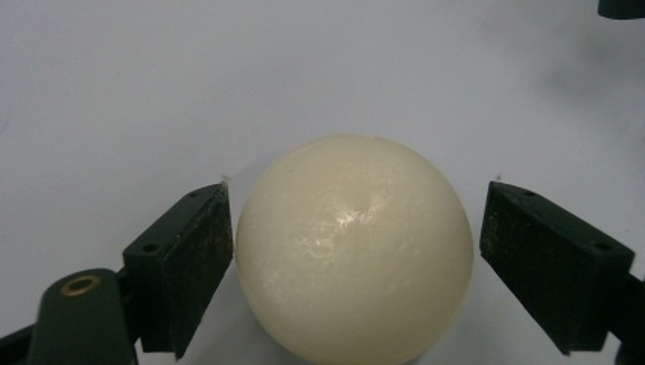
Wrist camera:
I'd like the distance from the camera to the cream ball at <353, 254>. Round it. 0.08 m
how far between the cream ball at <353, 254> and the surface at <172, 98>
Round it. 0.11 m
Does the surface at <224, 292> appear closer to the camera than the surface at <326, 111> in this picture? Yep
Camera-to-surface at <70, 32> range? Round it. 0.16 m
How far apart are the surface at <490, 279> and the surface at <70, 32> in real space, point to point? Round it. 0.22 m
